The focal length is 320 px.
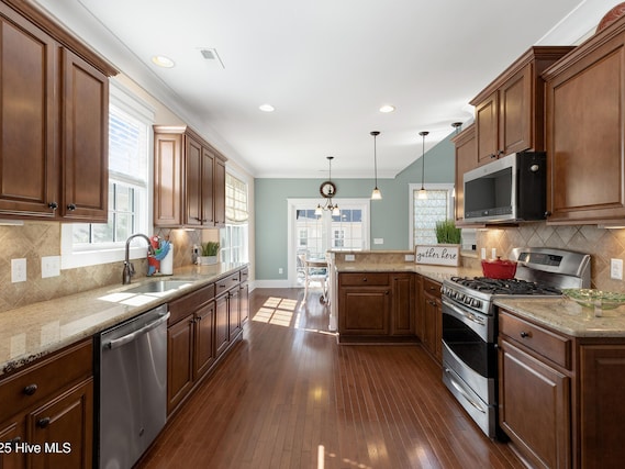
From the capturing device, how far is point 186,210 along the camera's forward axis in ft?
10.4

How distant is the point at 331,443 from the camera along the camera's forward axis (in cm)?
200

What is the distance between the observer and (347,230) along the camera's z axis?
25.1 feet

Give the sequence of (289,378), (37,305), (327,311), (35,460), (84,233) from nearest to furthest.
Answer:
1. (35,460)
2. (37,305)
3. (84,233)
4. (289,378)
5. (327,311)

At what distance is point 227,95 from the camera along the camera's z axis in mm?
3416

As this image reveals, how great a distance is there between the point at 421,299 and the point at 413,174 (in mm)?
4897

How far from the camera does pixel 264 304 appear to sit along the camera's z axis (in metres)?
5.78

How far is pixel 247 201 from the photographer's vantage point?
689cm

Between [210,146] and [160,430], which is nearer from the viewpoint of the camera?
[160,430]

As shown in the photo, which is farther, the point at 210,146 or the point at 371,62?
the point at 210,146

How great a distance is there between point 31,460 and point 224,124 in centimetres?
393

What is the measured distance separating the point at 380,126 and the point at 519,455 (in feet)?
12.5

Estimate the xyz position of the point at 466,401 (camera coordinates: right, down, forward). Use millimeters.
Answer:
(1090, 1180, 2246)

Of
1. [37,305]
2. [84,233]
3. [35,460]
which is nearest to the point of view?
[35,460]

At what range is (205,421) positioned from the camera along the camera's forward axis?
2.25 metres

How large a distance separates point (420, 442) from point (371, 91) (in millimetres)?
3075

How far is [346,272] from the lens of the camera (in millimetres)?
3643

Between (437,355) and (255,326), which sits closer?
(437,355)

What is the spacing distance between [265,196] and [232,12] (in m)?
5.51

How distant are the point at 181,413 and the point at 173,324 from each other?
2.33 feet

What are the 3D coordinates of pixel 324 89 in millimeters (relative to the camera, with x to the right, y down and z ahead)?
(127, -1475, 3279)

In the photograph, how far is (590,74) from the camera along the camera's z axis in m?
1.66

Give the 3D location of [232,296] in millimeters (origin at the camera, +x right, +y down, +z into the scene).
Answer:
(-842, 649, 3437)
